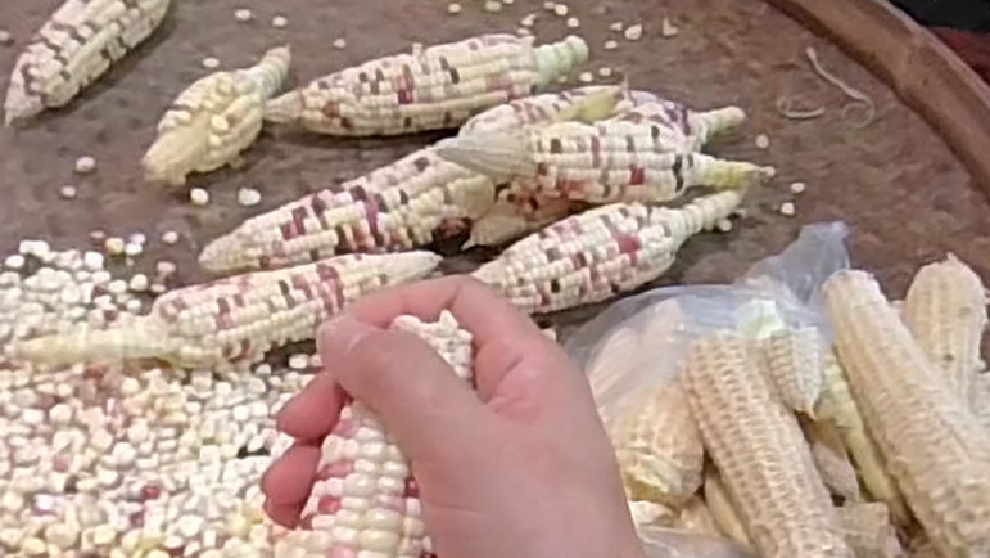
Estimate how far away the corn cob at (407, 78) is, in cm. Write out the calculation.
Opposite edges: (263, 117), (589, 54)
Actual size ≈ 22.9 cm
Size in the image = √((589 - 263)² + (117 - 54)²) = 332 px
Focal length ≈ 1010 px
Depth = focal length · actual size / size in the image = 1010 · 22.9 / 332 = 69.7 cm
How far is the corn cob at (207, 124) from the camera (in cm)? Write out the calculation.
Opposite edges: (147, 179), (289, 47)
Actual size ≈ 13.0 cm
Size in the image = √((289 - 147)² + (179 - 47)²) = 194 px
Depth = focal length · actual size / size in the image = 1010 · 13.0 / 194 = 67.7 cm
